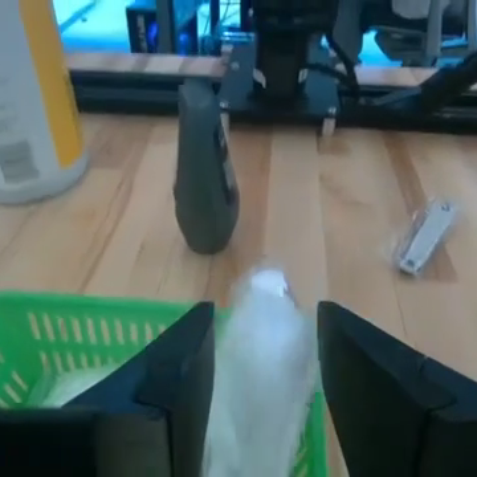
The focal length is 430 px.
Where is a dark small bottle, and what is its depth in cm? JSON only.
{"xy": [206, 180], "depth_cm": 26.2}
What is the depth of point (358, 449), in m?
0.080
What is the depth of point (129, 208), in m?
0.343
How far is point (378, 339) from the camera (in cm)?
8.2
